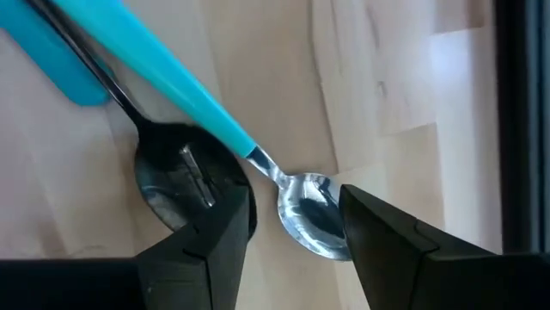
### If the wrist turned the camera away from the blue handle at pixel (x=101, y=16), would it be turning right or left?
Right.

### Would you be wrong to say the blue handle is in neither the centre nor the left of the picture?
Yes.

